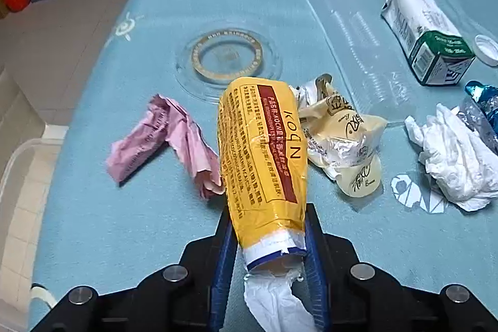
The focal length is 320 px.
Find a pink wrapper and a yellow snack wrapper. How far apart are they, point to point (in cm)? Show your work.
Pink wrapper: pixel (201, 166), depth ≈ 15.0 cm
Yellow snack wrapper: pixel (263, 154), depth ≈ 11.7 cm
Difference across the image ≈ 3.2 cm
Depth difference = 15.0 − 11.7 = 3.3 cm
Total distance = √(difference across the image² + depth difference²) = √(3.2² + 3.3²) = 4.6 cm
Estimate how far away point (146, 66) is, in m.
0.243
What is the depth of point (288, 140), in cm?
12.2
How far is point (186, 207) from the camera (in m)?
0.183
